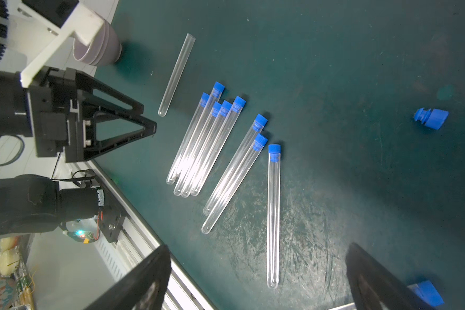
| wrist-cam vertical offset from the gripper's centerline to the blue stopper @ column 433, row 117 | 4 centimeters up |
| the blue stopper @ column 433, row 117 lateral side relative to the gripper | right |
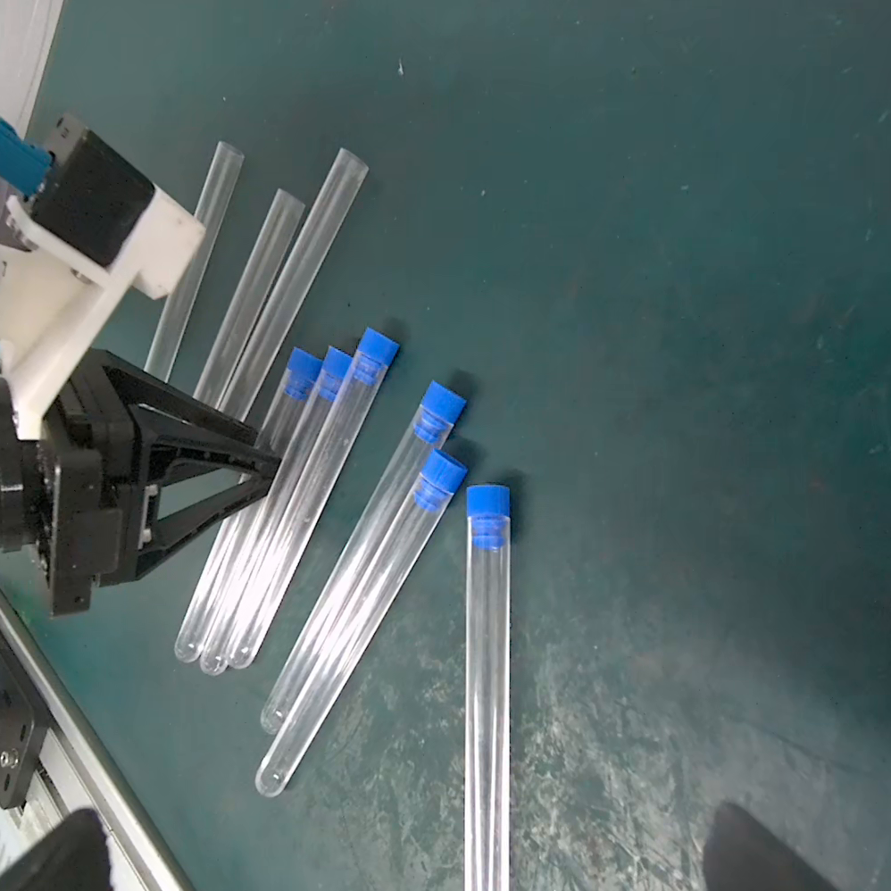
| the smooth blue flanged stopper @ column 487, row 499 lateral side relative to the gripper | right |
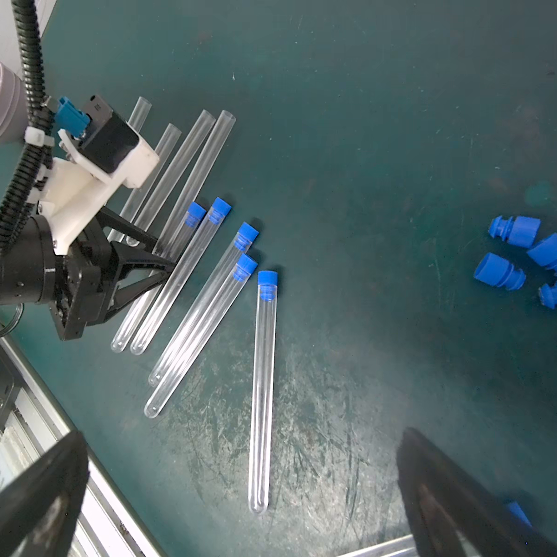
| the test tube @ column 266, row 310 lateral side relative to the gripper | right |
